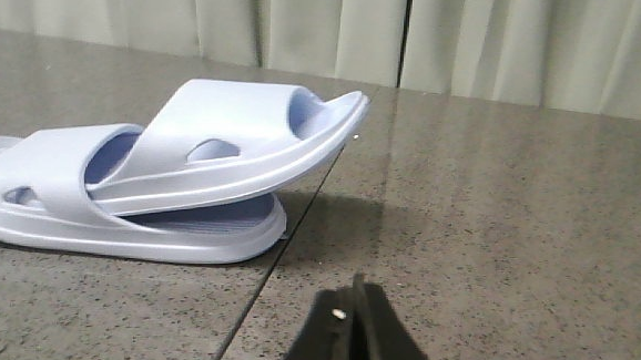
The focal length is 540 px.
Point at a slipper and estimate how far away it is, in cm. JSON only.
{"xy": [229, 141], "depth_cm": 32.1}
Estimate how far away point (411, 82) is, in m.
0.741
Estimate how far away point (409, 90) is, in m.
0.747
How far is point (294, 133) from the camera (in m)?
0.349
